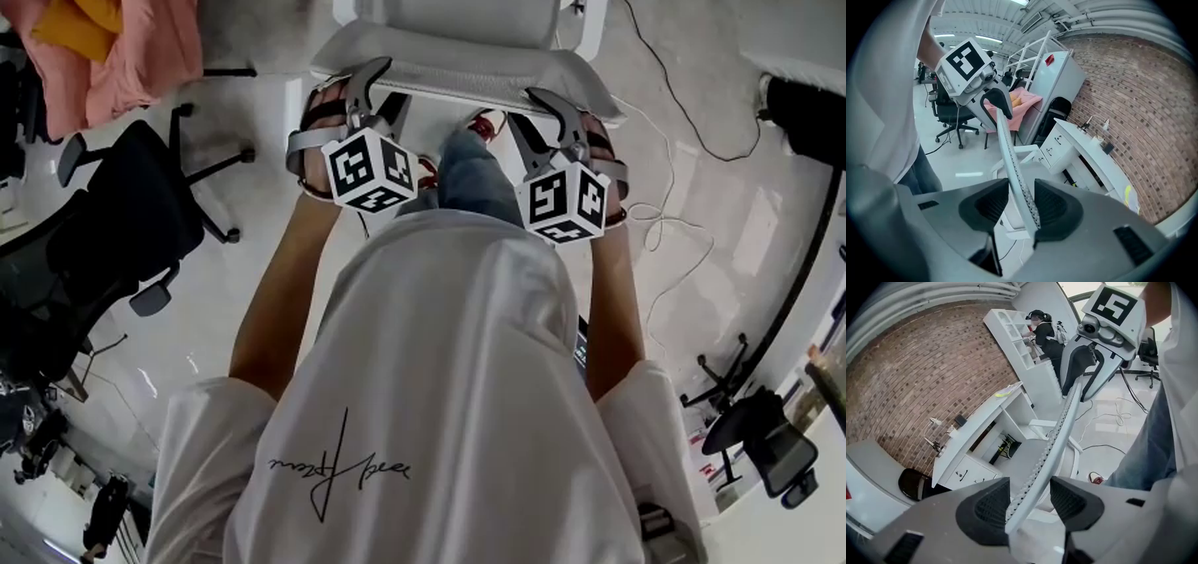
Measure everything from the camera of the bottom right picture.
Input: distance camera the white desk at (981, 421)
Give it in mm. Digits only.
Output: 714
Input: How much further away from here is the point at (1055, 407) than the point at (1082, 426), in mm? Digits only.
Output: 601
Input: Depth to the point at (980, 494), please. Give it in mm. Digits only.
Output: 58
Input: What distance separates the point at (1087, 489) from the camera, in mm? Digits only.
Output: 55
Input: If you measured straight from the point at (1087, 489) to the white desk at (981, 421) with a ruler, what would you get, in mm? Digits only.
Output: 762
